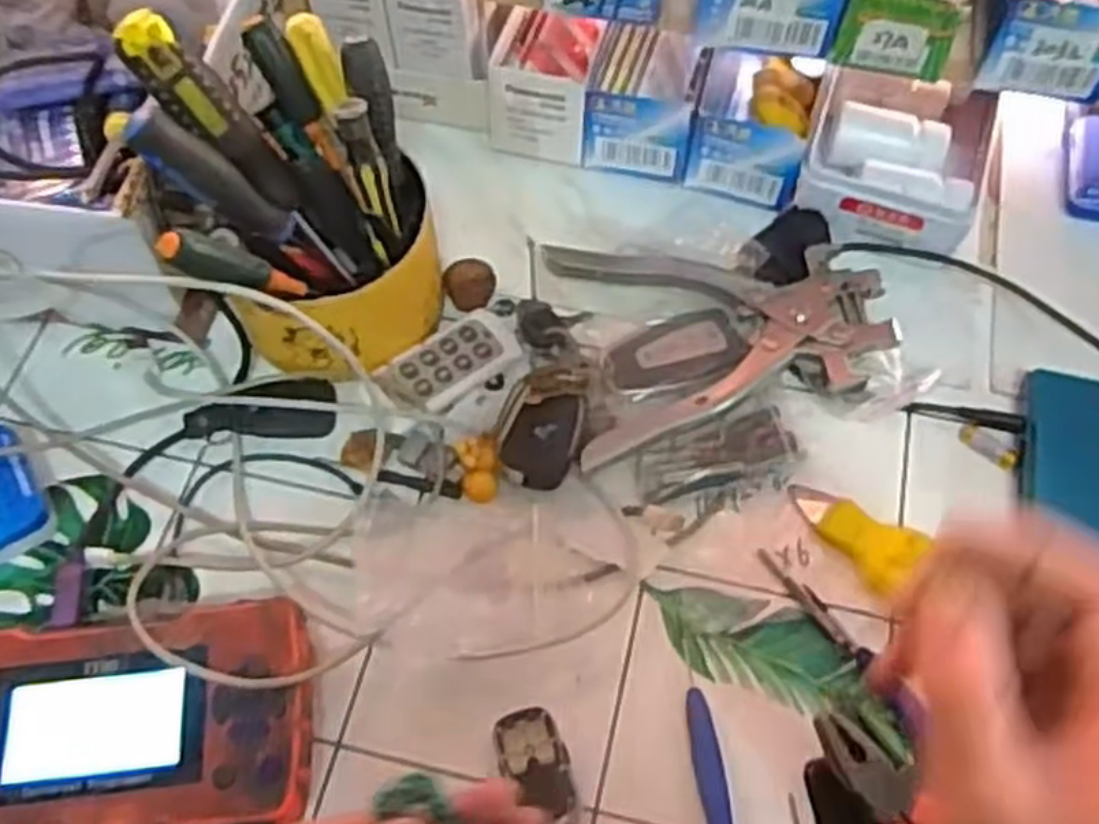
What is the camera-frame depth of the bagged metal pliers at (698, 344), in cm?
54.8
